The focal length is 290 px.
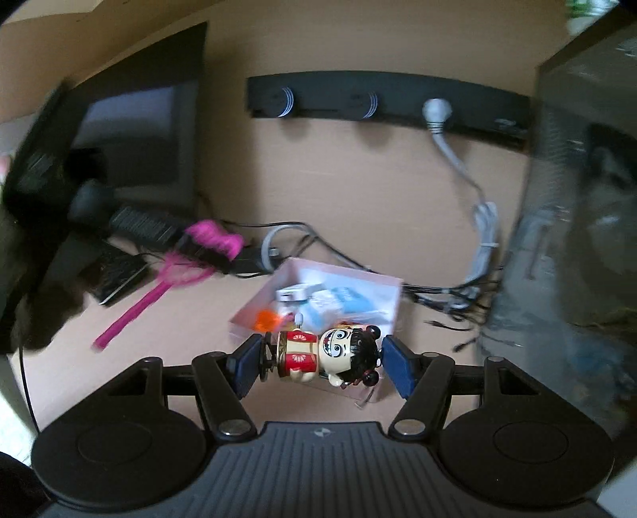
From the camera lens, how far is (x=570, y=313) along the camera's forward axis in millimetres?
184

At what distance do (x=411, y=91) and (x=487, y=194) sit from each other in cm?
18.7

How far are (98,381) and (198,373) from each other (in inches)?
13.41

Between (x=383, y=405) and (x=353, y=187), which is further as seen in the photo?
(x=353, y=187)

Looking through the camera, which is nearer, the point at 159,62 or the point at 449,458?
the point at 449,458

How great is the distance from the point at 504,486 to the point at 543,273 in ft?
0.95

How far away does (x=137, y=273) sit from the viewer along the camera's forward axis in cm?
49.7

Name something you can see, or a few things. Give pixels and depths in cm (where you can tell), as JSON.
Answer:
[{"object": "clear box", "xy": [382, 287]}, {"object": "black bar", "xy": [506, 122], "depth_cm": 31.3}]

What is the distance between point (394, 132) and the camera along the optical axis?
0.41 metres

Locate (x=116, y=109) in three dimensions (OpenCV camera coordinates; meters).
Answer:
(-0.425, -0.351, 0.477)

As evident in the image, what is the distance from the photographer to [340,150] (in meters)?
0.47

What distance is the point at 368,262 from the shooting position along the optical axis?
20.82 inches

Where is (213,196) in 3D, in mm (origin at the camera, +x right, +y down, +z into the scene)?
(-222, -169, 626)

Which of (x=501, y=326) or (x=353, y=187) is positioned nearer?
(x=501, y=326)

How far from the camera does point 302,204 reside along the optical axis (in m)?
0.54

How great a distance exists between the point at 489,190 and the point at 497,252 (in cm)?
9.4

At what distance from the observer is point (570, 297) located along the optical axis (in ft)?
0.61

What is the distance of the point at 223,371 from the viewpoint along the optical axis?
93mm
